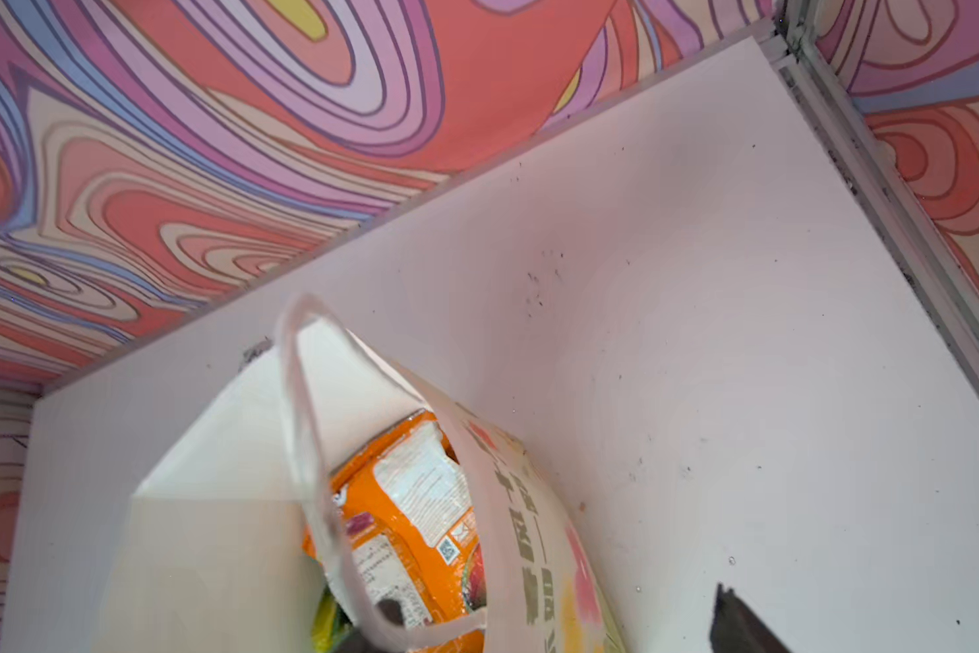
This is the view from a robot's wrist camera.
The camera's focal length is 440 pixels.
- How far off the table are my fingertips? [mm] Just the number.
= 304
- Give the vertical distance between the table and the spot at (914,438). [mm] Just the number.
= 0
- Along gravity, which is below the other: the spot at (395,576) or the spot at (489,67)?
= spot at (489,67)
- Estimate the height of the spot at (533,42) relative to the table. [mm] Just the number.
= 77
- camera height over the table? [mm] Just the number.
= 404
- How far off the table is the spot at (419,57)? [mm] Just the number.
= 117
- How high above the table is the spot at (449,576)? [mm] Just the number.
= 165
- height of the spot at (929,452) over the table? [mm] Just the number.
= 0
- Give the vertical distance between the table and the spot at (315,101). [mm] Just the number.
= 129
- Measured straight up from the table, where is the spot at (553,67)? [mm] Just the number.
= 44
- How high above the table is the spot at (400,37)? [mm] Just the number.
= 140
